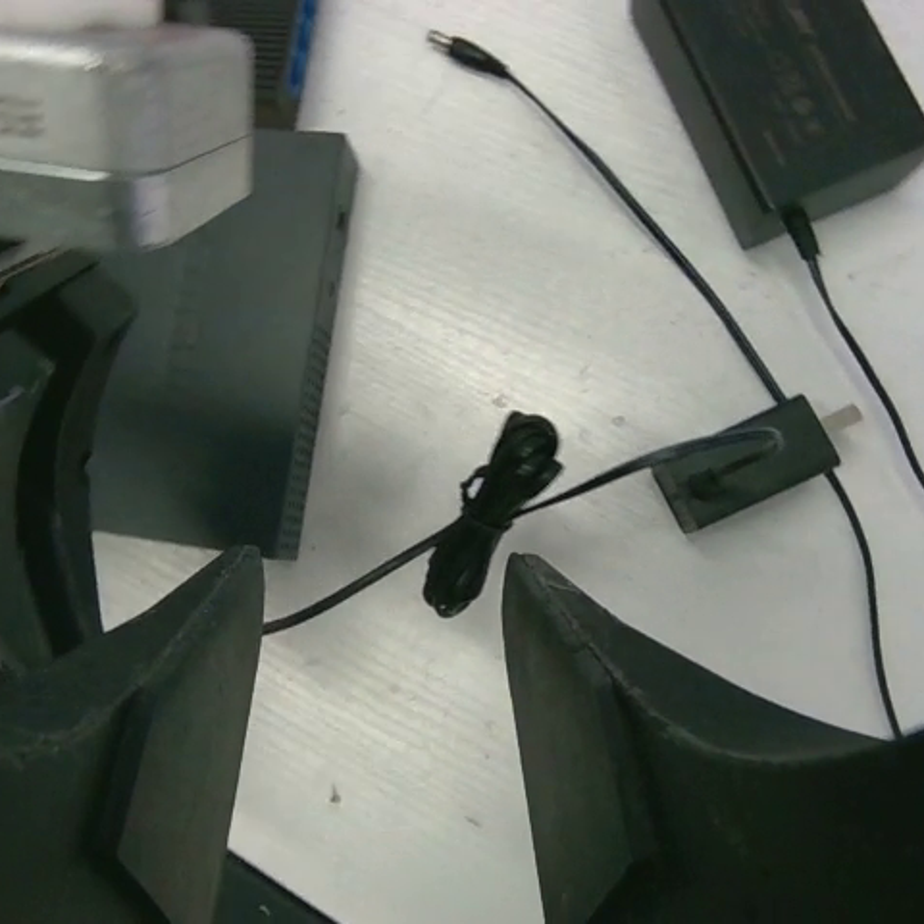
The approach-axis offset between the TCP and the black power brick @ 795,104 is 17.7 centimeters.
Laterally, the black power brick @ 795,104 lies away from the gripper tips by 13.2 centimeters right.
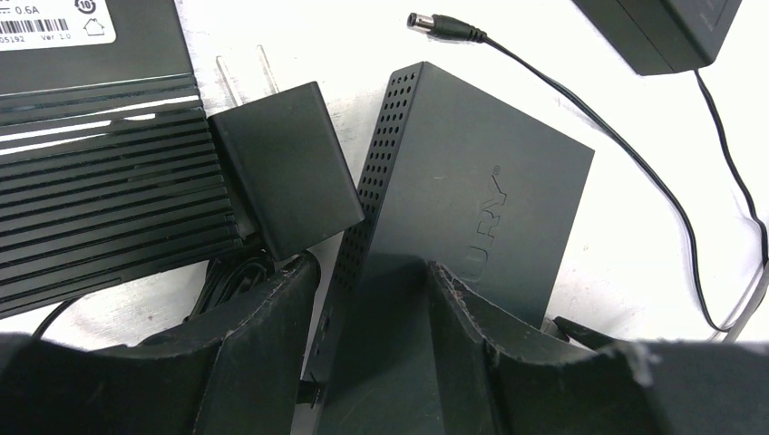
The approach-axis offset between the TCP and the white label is 1.3 centimeters.
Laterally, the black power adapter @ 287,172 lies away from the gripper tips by 2.5 centimeters left.
